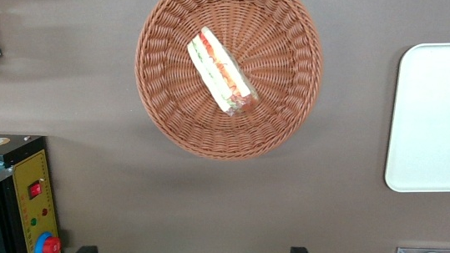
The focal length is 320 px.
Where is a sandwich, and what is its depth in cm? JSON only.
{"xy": [220, 72], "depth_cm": 47.0}
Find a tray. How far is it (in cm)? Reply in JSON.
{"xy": [440, 119], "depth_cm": 56.7}
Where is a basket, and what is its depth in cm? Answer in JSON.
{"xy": [169, 111], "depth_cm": 56.0}
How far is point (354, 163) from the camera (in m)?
0.600
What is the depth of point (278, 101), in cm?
55.8
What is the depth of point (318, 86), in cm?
50.8
